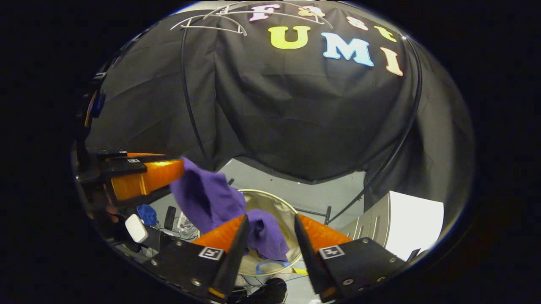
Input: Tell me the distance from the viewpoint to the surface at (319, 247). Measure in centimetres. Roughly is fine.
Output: 7 centimetres
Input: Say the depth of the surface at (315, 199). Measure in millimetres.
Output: 1131 millimetres
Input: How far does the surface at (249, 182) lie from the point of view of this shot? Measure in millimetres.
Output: 1321 millimetres
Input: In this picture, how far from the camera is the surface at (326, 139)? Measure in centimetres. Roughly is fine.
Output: 88 centimetres
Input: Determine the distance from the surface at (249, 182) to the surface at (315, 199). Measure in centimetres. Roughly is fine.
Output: 67 centimetres
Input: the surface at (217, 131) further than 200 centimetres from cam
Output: no
